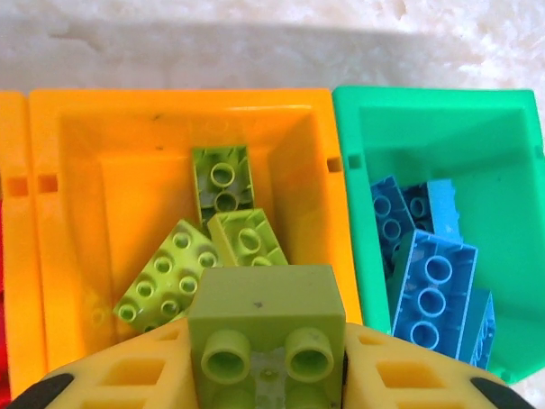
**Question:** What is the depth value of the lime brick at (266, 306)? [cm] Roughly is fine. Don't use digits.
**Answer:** Seven centimetres

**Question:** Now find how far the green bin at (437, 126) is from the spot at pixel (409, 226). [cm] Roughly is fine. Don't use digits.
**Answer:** Six centimetres

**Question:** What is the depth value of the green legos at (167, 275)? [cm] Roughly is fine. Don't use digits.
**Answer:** Eighteen centimetres

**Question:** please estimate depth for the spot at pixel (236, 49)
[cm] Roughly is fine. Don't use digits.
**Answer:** Twenty-three centimetres

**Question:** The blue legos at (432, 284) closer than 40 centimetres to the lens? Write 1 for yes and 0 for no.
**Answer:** 1

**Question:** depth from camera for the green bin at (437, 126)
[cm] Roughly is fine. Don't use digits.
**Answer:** Twenty centimetres

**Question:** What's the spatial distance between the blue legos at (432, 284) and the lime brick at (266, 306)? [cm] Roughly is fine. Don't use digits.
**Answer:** Thirteen centimetres

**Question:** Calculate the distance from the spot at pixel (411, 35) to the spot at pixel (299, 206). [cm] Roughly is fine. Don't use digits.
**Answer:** Eighteen centimetres

